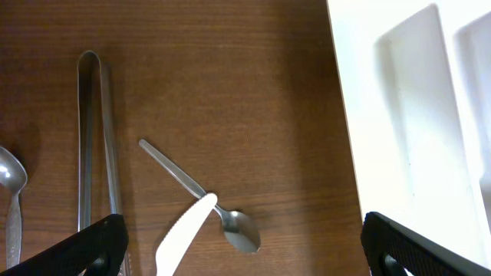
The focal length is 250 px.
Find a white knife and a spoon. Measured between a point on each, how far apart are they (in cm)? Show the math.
White knife: at (176, 242), depth ≈ 21.7 cm
Spoon: at (241, 231), depth ≈ 21.2 cm
Difference across the image ≈ 5.8 cm
Depth difference = 21.7 − 21.2 = 0.5 cm
Straight-line distance = √(difference across the image² + depth difference²) = √(5.8² + 0.5²) = 5.8 cm
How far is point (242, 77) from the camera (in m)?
0.24
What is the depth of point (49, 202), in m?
0.22
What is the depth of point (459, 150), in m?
0.19
